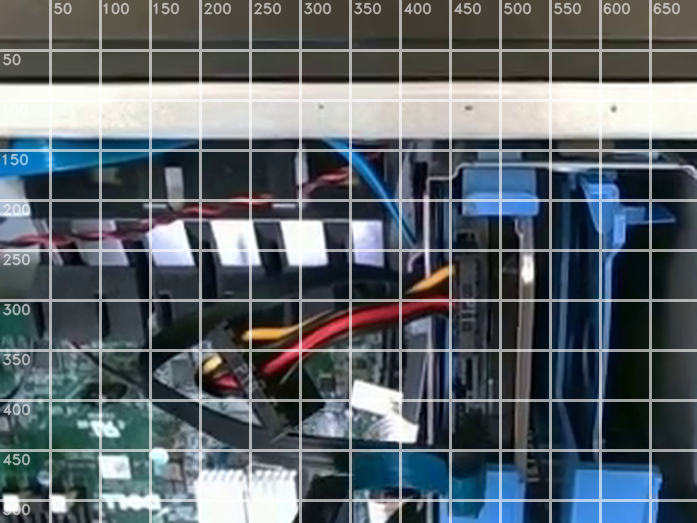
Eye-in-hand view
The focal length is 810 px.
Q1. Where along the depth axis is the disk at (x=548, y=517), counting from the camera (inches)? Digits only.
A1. 8

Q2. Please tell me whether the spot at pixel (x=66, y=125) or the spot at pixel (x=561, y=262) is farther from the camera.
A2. spot at pixel (x=561, y=262)

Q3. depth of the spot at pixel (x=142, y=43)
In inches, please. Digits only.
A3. 6

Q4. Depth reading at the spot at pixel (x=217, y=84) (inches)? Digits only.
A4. 6

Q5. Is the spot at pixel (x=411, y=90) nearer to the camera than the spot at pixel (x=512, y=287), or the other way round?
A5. spot at pixel (x=411, y=90)

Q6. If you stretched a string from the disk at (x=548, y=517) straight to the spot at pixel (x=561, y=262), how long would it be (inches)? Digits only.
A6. 3

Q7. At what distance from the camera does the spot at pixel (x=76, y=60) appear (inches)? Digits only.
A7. 6

